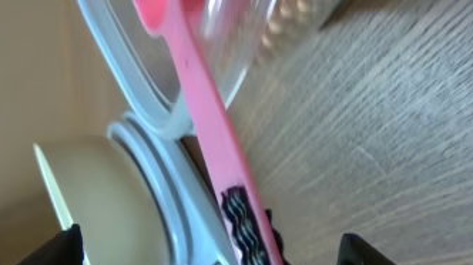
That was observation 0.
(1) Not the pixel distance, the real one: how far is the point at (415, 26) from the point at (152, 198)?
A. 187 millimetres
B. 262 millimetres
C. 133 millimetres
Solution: B
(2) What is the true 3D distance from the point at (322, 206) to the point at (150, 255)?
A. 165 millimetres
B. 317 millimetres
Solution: A
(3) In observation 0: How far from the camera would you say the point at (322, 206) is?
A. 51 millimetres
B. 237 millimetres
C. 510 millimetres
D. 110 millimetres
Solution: B
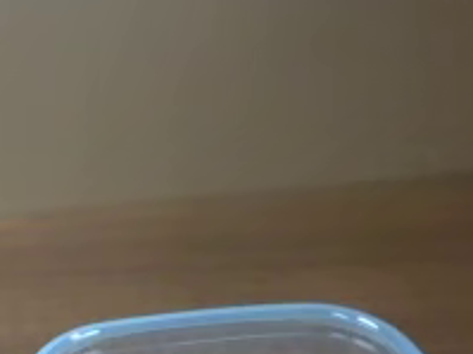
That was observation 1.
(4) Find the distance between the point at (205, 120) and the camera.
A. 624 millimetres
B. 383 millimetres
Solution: A
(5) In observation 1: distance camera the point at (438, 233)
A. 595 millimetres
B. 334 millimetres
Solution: A
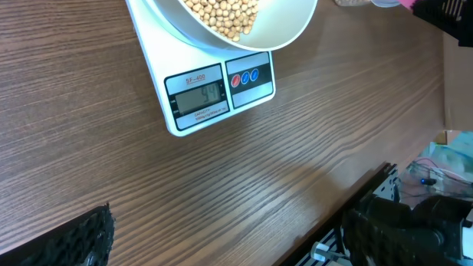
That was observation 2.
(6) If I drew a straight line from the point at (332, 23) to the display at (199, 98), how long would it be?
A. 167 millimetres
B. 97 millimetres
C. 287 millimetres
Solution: C
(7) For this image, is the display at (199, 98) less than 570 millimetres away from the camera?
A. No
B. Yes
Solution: B
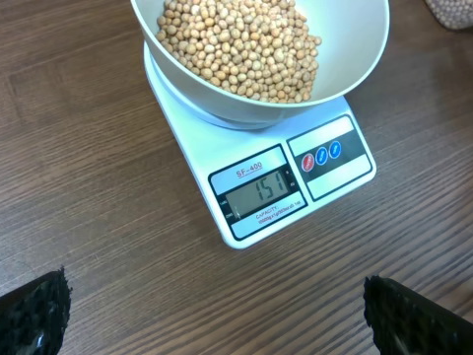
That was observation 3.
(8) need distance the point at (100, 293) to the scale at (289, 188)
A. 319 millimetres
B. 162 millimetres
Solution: B
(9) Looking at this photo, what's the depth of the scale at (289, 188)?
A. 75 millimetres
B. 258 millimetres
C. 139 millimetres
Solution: B
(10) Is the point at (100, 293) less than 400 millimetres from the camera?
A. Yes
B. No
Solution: A
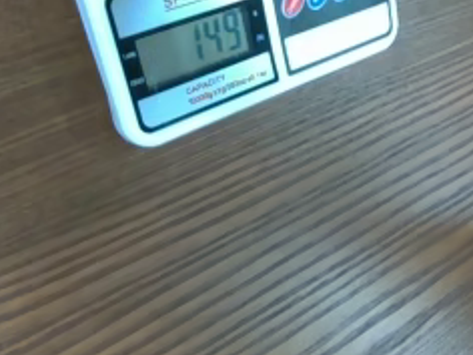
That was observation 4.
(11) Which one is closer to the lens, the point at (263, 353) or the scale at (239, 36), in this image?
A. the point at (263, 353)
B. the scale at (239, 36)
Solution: B
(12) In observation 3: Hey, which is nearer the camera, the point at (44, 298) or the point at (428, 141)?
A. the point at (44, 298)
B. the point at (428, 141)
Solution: A
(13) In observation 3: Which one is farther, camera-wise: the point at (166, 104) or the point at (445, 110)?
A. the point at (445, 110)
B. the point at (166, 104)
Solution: A
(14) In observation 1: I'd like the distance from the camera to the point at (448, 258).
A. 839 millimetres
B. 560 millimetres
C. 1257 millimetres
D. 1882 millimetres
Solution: B
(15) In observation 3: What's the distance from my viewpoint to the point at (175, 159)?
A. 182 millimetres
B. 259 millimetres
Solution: B
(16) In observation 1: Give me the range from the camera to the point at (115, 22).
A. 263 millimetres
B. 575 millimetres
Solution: B
